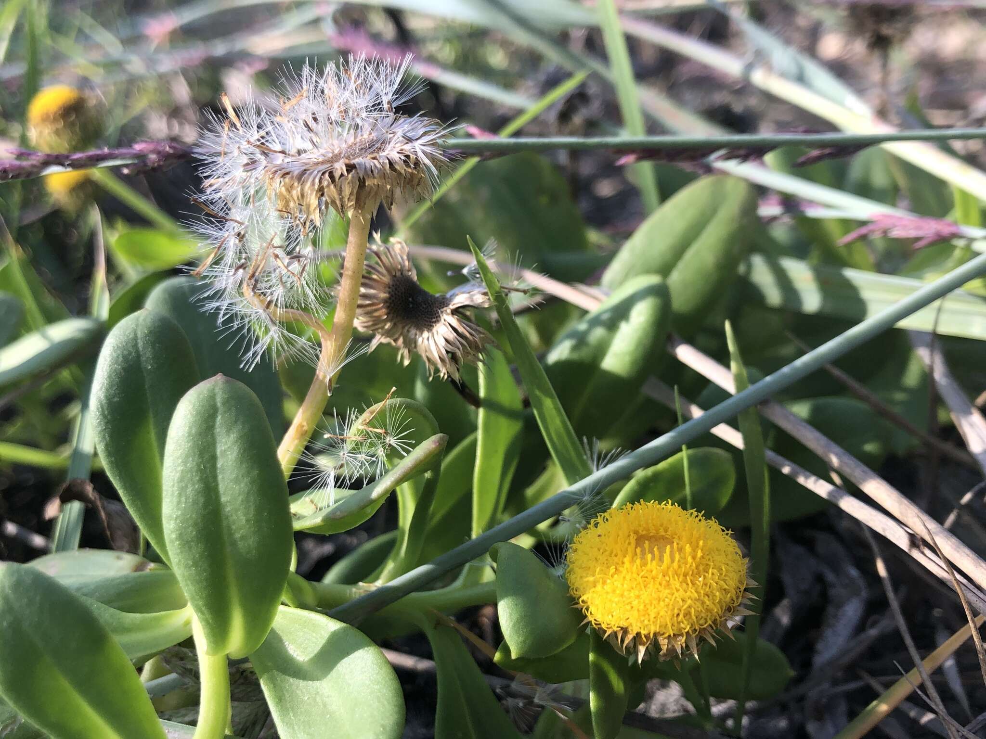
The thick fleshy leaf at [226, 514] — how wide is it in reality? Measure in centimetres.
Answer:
1.3 cm
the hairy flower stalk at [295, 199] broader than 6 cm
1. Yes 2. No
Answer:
2
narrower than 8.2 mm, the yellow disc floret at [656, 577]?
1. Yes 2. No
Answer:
2
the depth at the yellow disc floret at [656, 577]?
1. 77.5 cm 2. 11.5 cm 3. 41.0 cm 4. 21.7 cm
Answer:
2
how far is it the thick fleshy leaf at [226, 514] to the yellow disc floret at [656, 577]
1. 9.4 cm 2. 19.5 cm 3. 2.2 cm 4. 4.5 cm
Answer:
4
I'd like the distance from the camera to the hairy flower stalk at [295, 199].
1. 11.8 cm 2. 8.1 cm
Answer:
1
